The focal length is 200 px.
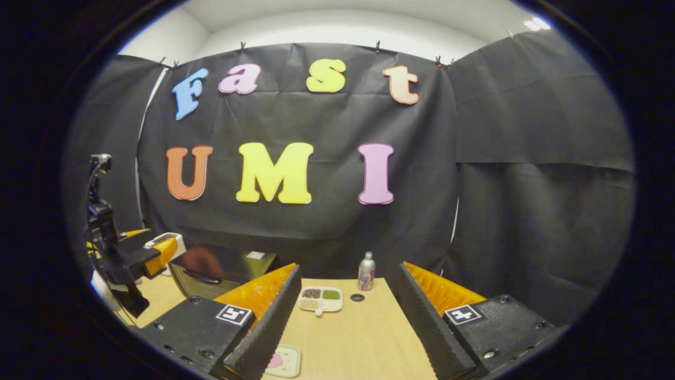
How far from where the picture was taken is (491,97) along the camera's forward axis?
0.563 m

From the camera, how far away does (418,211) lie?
0.836 metres

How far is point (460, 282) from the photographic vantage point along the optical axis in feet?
2.251

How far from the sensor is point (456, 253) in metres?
0.773

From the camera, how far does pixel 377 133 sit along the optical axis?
83.6cm

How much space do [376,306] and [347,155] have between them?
2.298ft

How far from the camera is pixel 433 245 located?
33.05 inches

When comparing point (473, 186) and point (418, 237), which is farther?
point (418, 237)

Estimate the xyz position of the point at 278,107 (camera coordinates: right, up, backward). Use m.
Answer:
(-0.288, 0.448, -0.818)

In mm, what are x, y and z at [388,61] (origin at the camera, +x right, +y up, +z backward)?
(291, 875, -867)

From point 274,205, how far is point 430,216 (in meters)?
0.725

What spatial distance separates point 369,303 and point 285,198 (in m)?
0.590

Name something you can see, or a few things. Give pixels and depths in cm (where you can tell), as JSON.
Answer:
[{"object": "small plate", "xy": [284, 361]}, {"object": "divided food tray", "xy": [320, 300], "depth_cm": 57.3}]

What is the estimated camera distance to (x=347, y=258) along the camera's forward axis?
0.828m

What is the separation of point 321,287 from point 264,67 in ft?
4.155

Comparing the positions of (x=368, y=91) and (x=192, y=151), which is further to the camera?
(x=368, y=91)

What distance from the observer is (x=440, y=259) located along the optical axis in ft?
2.766
